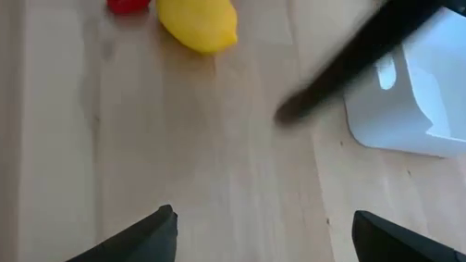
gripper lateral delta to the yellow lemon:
left: 0.044 meters
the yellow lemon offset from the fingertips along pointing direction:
0.162 meters
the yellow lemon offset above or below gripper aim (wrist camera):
up: 0.080 meters
